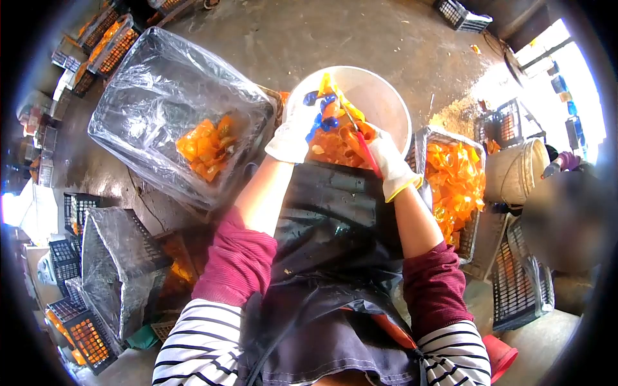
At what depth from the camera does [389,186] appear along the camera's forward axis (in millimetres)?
327

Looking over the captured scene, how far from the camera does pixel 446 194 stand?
1.797 ft

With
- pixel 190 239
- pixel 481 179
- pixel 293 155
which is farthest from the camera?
pixel 190 239

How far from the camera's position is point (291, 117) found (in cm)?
31.1

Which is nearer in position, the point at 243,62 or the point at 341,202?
the point at 341,202

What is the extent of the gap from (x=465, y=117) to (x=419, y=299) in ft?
3.27

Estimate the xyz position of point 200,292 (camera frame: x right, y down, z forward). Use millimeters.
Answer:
(-134, 128, 191)

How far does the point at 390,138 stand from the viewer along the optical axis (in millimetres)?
346

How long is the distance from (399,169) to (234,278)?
30.5 centimetres

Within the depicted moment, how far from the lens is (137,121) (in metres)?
0.37

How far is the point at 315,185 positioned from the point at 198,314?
0.27m

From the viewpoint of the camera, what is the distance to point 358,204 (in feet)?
1.16

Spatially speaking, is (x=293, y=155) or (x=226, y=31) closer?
(x=293, y=155)

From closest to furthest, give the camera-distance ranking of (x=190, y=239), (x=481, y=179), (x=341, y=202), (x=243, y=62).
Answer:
1. (x=341, y=202)
2. (x=481, y=179)
3. (x=190, y=239)
4. (x=243, y=62)

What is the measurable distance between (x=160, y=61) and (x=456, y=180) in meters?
0.94

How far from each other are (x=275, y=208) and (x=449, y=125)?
899 millimetres

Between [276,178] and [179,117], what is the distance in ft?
1.46

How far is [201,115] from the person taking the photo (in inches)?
21.54

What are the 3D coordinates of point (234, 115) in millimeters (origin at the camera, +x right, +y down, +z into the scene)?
(-259, -249, 613)

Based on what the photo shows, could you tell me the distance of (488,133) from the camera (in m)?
0.75

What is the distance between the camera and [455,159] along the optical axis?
1.695ft

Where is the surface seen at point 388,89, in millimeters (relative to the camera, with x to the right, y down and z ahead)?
(211, -266, 460)
